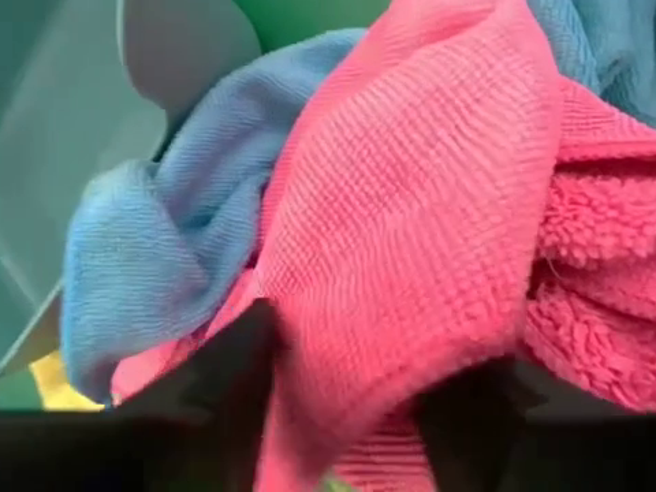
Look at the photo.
Range to the pink towel near (433, 217)? Reply in plain English.
Looking through the camera, the pink towel near (433, 217) is about 8.9cm away.
Quick one: depth of the spot at (144, 120)? Reply in plain English.
The depth of the spot at (144, 120) is 25.5cm.
When you look at this photo, can you tell me which of the two, the spot at (397, 69) or the spot at (442, 328), is positioned farther away from the camera that took it? Reply in plain English.
Of the spot at (397, 69) and the spot at (442, 328), the one farther from the camera is the spot at (397, 69).
How far off is the spot at (293, 260) from whoever took this picture? Reply in plain English.
In camera coordinates, the spot at (293, 260) has a depth of 10.0cm.
quick q: the spot at (353, 315) under 20cm from the cam? Yes or no?
yes
Check whether the distance from the camera to the spot at (293, 347) exceeds 7cm. Yes or no?
yes
Please report the distance between the lens and the spot at (331, 252). Reply in plain English.
Measured from the camera, the spot at (331, 252) is 9.8cm away.
